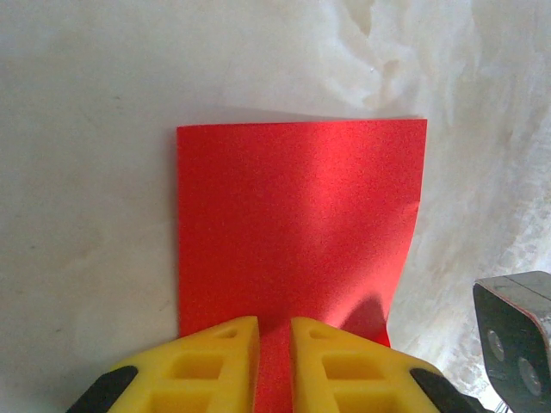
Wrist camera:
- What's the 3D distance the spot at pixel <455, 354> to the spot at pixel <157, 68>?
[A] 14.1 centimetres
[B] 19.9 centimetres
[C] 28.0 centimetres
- C
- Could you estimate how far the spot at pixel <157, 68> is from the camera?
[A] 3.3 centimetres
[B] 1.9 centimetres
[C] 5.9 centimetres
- C
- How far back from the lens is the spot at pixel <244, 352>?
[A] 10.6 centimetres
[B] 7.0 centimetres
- B
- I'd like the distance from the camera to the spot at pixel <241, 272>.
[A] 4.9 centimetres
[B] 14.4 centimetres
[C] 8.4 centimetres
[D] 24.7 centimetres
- C
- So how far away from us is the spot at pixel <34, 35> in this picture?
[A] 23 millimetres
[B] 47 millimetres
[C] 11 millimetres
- B
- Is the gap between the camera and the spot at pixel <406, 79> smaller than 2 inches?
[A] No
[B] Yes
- A
